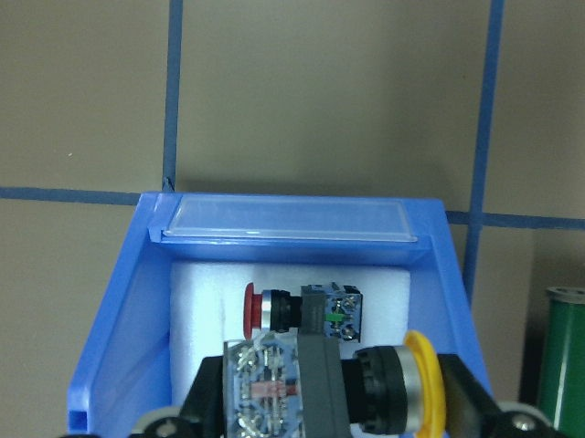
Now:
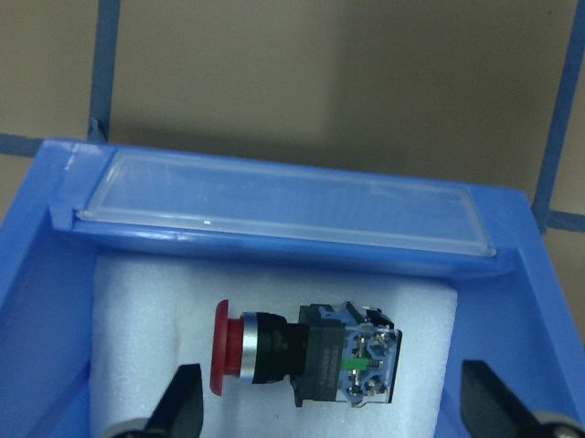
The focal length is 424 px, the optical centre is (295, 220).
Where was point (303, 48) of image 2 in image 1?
[259, 121]
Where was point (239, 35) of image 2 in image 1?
[222, 117]
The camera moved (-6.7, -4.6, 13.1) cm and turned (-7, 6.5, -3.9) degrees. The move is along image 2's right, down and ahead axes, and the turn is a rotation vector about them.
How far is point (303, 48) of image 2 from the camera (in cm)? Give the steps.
In image 1: (259, 121)
Lens distortion: small
Without the rotation = (259, 121) rotated by (7, -6.5, 3.9) degrees = (217, 58)
Parallax in x = 217 − 303 = -86 px
Pixels from centre = 217 − 295 = -78 px
Depth = (focal length × move right − pixels from centre × move ahead) / parallax = (424 × (-6.7) − (-78) × 13.1) / (-86) = (-2840.8 − (-1021.8)) / (-86) = -1819 / (-86) = 21.2 cm
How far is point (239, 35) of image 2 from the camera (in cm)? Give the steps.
In image 1: (222, 117)
Lens distortion: small
Without the rotation = (222, 117) rotated by (7, -6.5, 3.9) degrees = (177, 50)
Parallax in x = 177 − 239 = -62 px
Pixels from centre = 177 − 295 = -118 px
Depth = (focal length × move right − pixels from centre × move ahead) / parallax = (424 × (-6.7) − (-118) × 13.1) / (-62) = (-2840.8 − (-1545.8)) / (-62) = -1295 / (-62) = 20.9 cm
